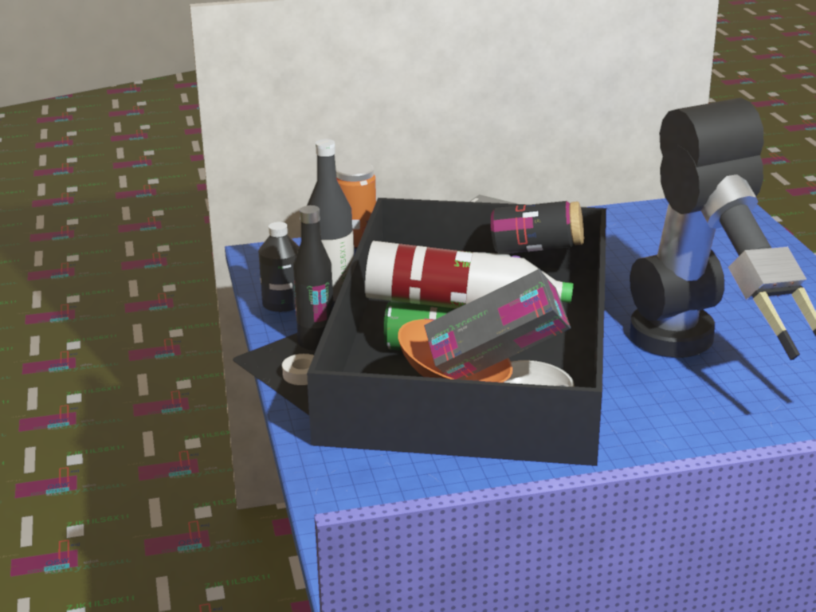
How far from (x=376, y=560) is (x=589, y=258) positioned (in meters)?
1.077

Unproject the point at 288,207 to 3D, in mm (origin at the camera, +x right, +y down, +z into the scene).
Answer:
(-240, -198, 2631)

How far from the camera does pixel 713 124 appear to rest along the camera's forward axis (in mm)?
1830

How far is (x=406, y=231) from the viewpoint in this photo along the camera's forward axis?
231.7 cm

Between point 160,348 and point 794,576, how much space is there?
239.3 cm

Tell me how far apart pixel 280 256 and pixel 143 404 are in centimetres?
132.9

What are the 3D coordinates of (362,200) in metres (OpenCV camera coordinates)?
(-0.082, -0.190, 2.347)

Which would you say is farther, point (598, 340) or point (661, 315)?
point (661, 315)

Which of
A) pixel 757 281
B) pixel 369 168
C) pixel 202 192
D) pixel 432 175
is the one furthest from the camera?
pixel 202 192

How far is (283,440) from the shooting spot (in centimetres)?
185.1

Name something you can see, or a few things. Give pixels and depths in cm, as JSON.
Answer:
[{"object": "box", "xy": [496, 326], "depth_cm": 180.4}, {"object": "jar", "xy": [536, 227], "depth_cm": 216.0}]

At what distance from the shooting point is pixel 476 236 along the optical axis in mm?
2302

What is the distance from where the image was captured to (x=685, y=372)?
199.9cm

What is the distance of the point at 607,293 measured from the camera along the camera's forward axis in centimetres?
222.9

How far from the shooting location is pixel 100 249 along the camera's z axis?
13.609 ft

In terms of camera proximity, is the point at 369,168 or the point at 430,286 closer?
the point at 430,286

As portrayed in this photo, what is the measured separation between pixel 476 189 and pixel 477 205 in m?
0.439

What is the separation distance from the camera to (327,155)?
2035 millimetres
